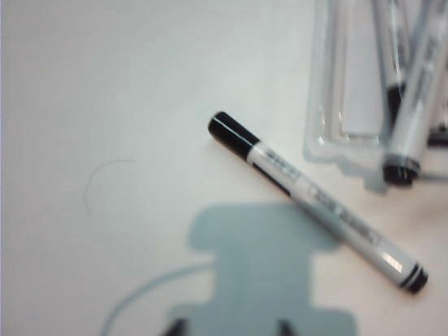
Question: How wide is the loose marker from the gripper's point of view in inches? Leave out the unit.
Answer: 0.6

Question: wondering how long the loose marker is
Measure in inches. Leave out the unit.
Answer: 5.6

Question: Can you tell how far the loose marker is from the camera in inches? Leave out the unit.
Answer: 7.6

